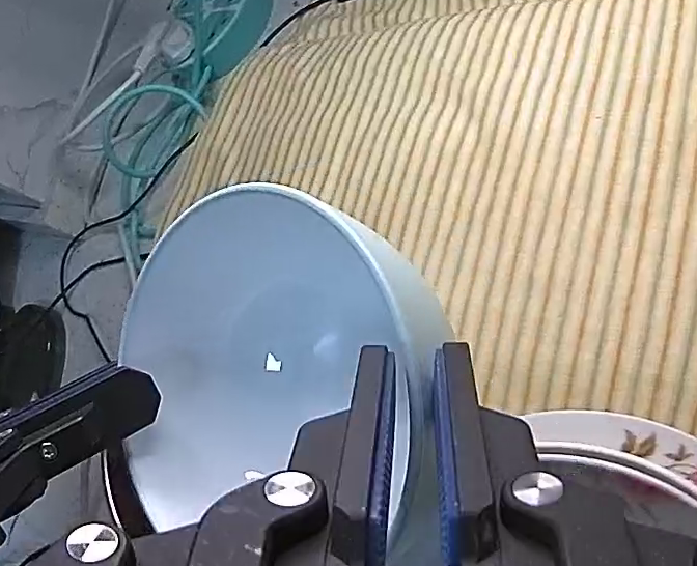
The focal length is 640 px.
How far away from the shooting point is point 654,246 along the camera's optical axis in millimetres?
247

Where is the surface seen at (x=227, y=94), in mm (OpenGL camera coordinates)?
(-88, 132, -438)

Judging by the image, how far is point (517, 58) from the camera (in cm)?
31.4

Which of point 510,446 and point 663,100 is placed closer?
point 510,446

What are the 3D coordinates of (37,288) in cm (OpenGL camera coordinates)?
(-32.4, -1.4, -61.6)

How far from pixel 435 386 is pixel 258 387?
8.5cm

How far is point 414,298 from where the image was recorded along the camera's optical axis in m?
0.14

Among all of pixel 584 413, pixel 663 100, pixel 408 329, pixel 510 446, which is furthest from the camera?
pixel 663 100

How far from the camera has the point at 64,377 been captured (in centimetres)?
54.2

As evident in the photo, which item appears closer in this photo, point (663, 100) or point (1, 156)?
point (663, 100)

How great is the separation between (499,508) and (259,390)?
120 mm

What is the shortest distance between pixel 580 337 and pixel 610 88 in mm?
121

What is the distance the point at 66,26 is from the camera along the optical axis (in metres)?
0.55

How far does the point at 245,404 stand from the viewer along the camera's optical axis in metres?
0.19

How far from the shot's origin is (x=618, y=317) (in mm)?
249

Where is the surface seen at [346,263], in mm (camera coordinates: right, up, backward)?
(0, 5, -171)

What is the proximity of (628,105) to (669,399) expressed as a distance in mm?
138

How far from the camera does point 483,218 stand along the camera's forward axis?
29.9 centimetres

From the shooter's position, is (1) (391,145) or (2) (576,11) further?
(1) (391,145)

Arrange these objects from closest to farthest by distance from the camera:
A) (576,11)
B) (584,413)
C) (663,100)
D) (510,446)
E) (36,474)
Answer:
1. (510,446)
2. (36,474)
3. (584,413)
4. (663,100)
5. (576,11)

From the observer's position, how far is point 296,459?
9.8 cm

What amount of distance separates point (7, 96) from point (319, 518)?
0.57 m

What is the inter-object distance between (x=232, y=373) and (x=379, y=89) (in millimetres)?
227
